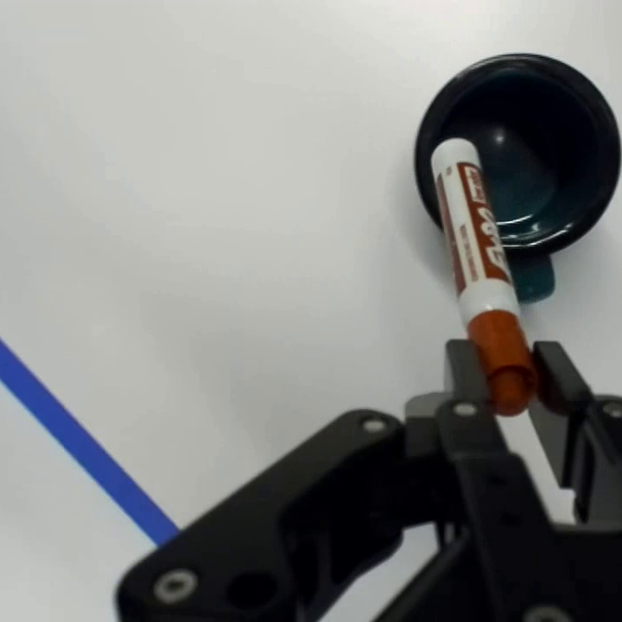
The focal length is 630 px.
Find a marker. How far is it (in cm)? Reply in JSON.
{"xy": [472, 220], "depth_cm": 21.3}
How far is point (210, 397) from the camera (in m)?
0.45
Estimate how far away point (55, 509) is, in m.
0.48
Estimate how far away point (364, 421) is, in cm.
12.1
